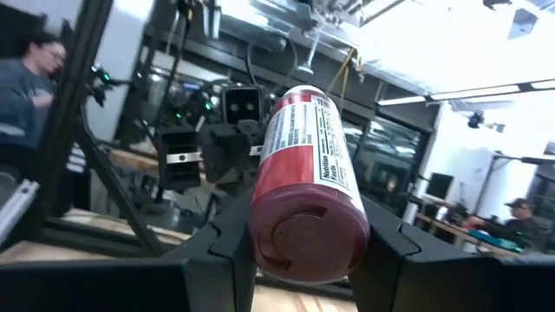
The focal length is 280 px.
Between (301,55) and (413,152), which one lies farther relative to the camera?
(413,152)

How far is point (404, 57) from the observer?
3.913 metres

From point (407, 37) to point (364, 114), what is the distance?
143.1 cm

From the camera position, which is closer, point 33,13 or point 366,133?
point 33,13

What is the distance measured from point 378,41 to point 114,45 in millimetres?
3352

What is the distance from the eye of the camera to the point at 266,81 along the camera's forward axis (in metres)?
4.151

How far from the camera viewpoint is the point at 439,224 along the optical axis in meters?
3.337

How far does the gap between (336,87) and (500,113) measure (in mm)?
2389

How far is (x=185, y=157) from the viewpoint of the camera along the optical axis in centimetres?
28.4

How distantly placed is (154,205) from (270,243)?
294.9cm

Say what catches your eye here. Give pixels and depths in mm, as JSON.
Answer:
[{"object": "bottle", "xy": [303, 195], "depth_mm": 71}]

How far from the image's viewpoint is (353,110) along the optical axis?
182.96 inches

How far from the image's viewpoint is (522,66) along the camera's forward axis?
3128 millimetres

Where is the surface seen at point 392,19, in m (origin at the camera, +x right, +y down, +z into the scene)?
(1.384, -1.592, 3.328)

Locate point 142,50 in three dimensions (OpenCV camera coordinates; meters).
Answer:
(-1.679, -1.296, 3.535)

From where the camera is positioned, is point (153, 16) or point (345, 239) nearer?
point (345, 239)

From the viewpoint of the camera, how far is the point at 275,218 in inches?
2.87

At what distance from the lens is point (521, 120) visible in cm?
372.2
